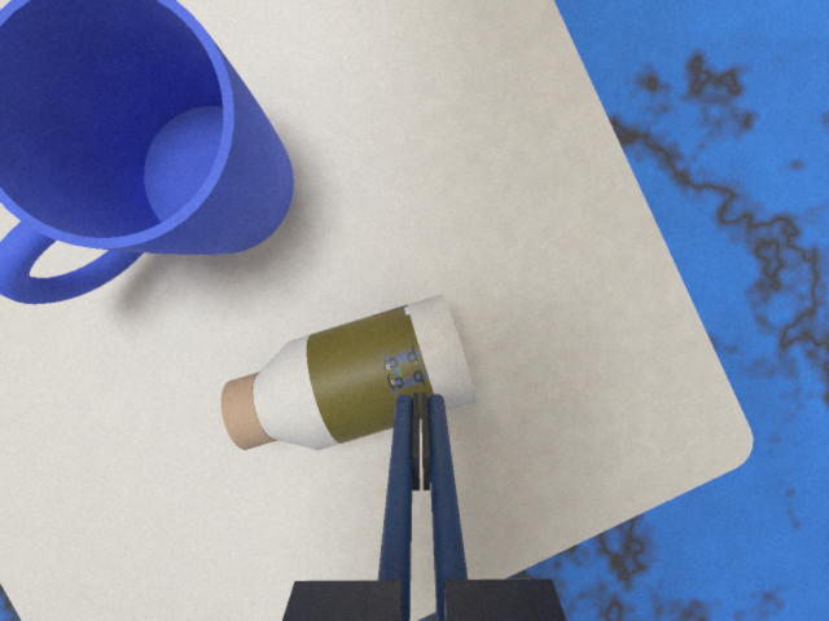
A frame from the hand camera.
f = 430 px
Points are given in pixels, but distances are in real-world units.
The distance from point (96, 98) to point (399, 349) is 145 millimetres.
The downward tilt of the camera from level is 87°.
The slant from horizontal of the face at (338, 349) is 41°.
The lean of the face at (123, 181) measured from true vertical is 5°.
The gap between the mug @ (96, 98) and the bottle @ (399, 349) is 45 millimetres.
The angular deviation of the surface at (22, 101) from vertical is 1°.
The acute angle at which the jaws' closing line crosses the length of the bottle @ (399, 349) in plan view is 16°.
